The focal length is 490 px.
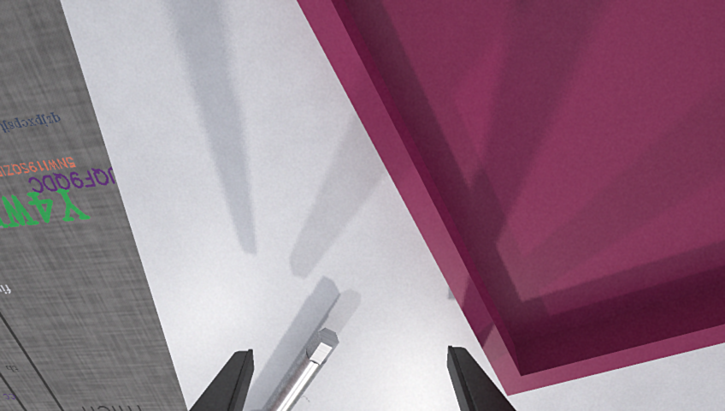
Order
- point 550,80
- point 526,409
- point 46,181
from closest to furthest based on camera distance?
point 550,80 → point 46,181 → point 526,409

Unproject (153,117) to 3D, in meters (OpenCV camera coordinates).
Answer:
(-0.063, -0.026, 0.146)

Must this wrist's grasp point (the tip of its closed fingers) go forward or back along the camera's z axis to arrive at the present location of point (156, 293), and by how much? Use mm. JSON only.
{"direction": "forward", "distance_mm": 20}

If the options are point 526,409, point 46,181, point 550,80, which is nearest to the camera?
point 550,80

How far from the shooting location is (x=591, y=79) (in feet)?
0.41

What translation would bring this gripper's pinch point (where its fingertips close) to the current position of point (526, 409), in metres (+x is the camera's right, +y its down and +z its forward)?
(0.066, 0.028, 0.026)

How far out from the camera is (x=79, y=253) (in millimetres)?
177

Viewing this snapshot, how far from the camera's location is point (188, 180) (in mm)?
155

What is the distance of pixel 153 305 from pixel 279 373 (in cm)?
5.5

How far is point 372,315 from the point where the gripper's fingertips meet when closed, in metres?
0.02

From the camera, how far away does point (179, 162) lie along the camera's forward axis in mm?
152

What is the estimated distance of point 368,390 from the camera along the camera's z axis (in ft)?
0.63

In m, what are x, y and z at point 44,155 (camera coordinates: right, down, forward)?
(-0.104, -0.016, 0.159)

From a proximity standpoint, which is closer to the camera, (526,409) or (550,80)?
(550,80)

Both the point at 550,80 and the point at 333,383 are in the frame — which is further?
the point at 333,383

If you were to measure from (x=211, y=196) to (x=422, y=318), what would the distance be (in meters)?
0.08

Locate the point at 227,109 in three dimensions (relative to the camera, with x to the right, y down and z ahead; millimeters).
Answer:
(-39, -28, 142)

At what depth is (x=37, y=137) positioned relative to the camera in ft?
0.51

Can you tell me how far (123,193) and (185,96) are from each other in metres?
0.04

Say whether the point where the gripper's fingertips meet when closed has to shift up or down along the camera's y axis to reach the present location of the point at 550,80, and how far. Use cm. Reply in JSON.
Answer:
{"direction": "up", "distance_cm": 8.1}

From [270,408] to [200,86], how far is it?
0.392ft

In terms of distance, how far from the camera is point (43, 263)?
181 millimetres

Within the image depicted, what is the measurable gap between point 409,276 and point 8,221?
144 mm

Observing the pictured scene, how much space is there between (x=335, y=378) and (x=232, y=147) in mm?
99

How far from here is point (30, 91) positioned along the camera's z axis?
14.9 centimetres

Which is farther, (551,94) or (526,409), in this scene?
(526,409)

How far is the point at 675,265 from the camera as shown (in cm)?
14.5
